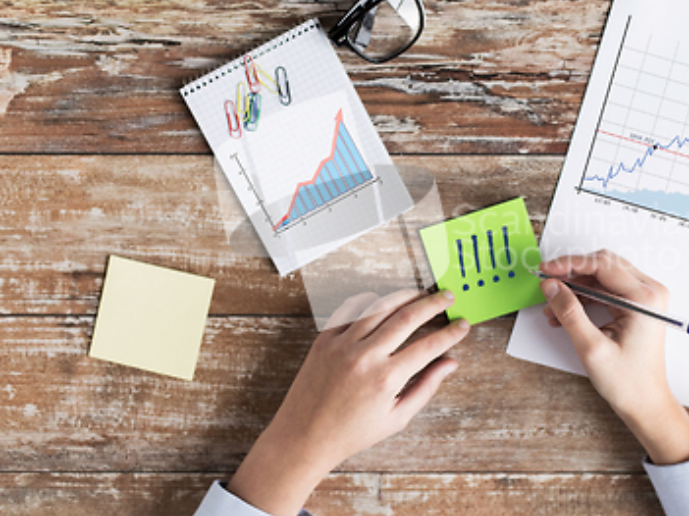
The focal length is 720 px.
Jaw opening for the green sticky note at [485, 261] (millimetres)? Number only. 76
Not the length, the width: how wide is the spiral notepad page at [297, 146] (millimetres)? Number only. 107
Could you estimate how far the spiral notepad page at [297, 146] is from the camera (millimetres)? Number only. 504
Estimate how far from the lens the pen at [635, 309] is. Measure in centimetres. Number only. 47.9
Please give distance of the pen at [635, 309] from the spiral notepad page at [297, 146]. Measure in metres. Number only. 0.258
